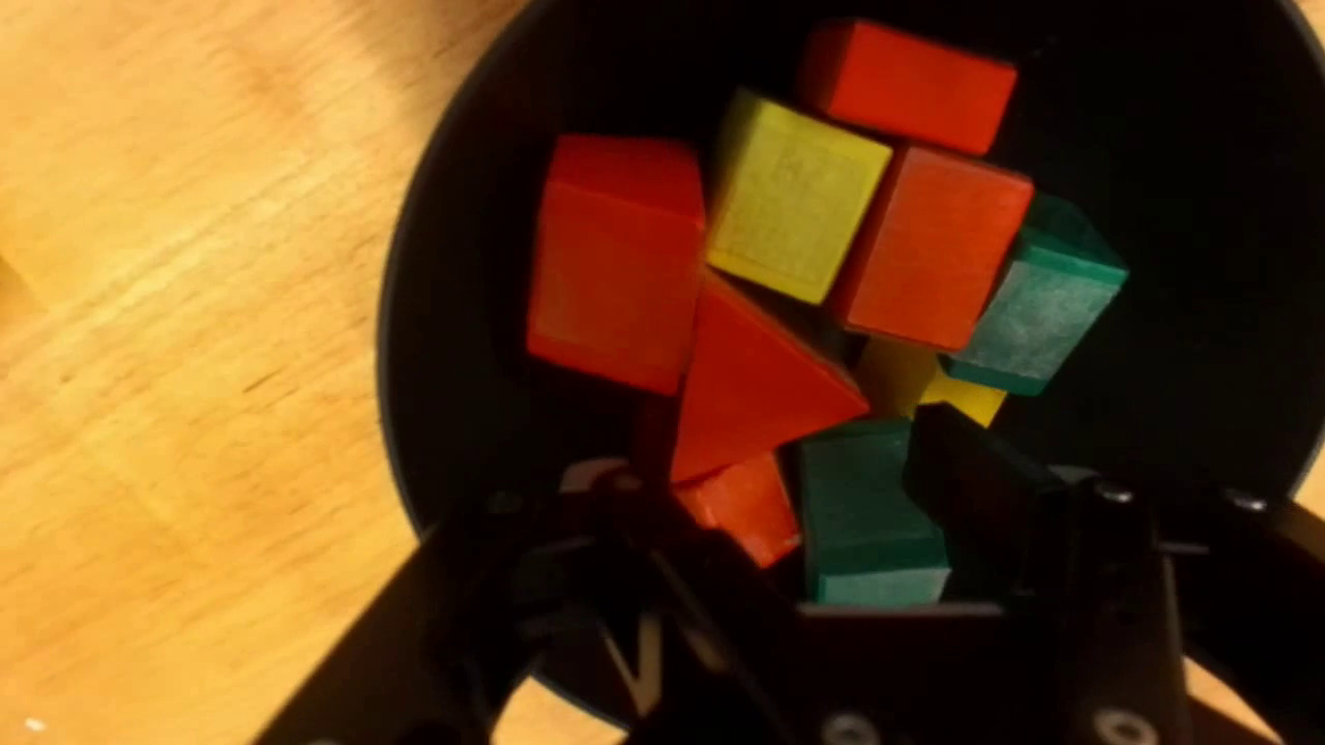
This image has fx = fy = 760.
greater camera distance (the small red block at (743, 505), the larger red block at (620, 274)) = The small red block.
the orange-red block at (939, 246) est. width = 3 cm.
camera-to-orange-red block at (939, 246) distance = 14 cm.
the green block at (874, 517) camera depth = 17 cm.
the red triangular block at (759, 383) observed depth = 15 cm.
